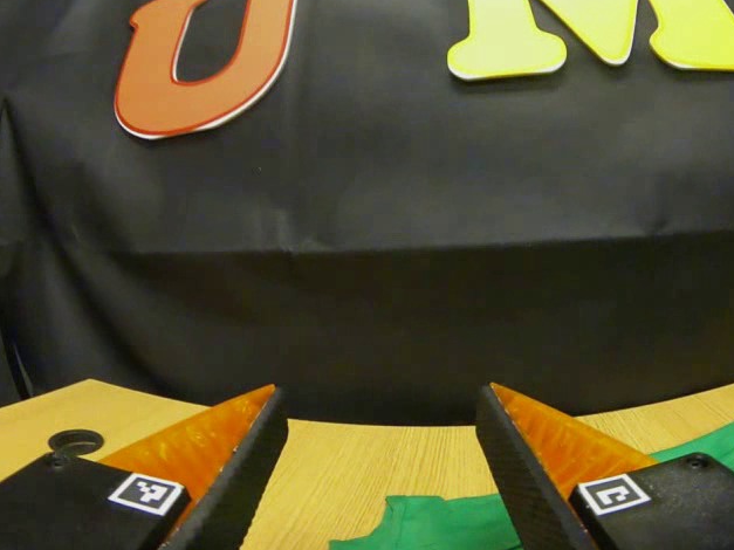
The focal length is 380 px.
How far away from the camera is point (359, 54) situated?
30.2 centimetres

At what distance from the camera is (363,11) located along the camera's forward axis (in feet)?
0.97

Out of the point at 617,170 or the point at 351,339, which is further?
the point at 351,339

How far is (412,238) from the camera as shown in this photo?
30.9cm

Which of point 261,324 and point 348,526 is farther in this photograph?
point 261,324

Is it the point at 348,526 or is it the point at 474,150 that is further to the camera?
the point at 474,150

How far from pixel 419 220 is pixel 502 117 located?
127 millimetres

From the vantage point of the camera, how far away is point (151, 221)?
36.9 cm

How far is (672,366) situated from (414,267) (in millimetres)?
298

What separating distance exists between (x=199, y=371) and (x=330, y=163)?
1.012ft

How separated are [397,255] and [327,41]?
25.6 centimetres

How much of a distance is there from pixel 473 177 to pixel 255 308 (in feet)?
0.82

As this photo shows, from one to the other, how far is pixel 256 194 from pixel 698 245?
431 mm

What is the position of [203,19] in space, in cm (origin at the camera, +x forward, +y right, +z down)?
(34.1, -22.5, -36.2)

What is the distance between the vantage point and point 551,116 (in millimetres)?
271

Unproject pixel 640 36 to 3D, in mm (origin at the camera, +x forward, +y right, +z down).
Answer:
(229, 273, -274)

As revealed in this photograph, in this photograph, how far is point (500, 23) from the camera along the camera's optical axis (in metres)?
0.26

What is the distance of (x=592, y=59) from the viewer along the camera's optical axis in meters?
0.25

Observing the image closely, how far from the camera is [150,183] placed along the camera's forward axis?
0.36 metres

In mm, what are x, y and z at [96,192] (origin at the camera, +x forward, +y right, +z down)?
(373, -345, -107)

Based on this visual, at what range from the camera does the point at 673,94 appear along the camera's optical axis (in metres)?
0.23
